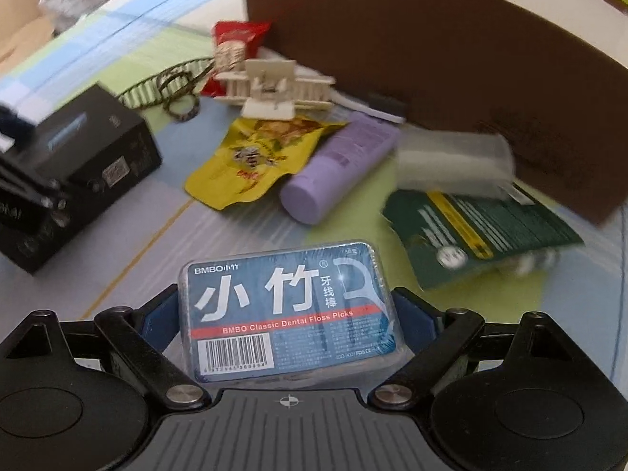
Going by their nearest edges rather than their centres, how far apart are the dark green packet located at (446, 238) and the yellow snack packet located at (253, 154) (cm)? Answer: 5.1
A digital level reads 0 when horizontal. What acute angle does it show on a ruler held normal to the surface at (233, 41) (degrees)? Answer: 68
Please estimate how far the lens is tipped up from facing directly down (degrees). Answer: 30
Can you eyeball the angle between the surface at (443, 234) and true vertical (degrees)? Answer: 65
